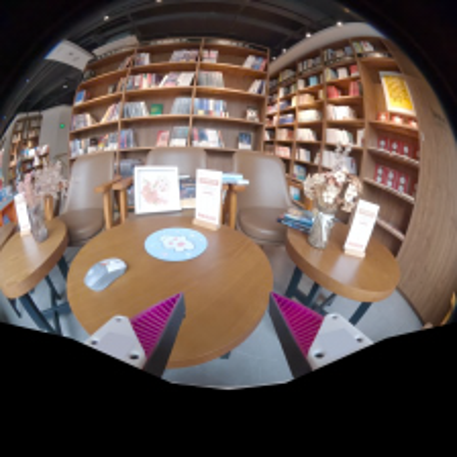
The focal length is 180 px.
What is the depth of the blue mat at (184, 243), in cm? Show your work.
True size ~ 19.7 cm
Endpoints: (145, 243), (207, 243)
Size in the image = 207 - 145 = 62 px
Depth = focal length * true size / size in the image = 180 * 19.7 / 62 = 57.2 cm
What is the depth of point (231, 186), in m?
0.972
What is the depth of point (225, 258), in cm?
50.1
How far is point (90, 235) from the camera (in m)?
0.767
